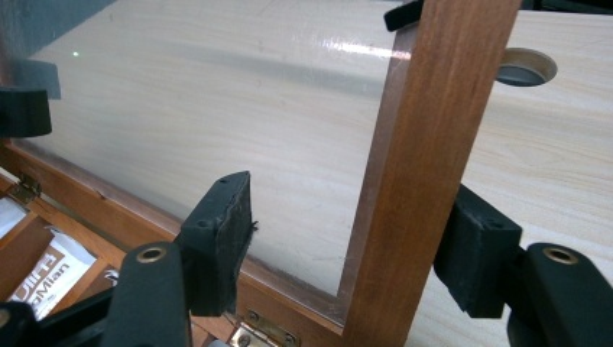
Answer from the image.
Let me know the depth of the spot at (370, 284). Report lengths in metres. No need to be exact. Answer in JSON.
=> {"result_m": 0.08}
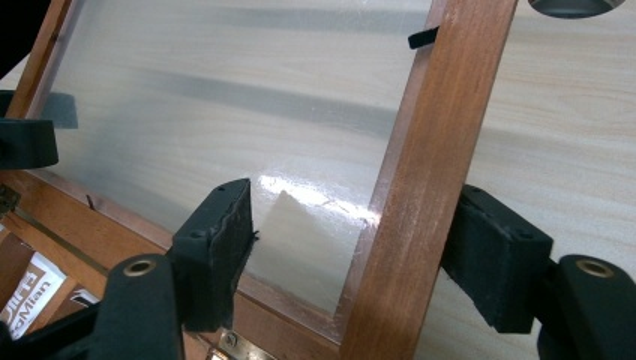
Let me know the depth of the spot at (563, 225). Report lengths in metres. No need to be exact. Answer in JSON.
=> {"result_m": 0.13}
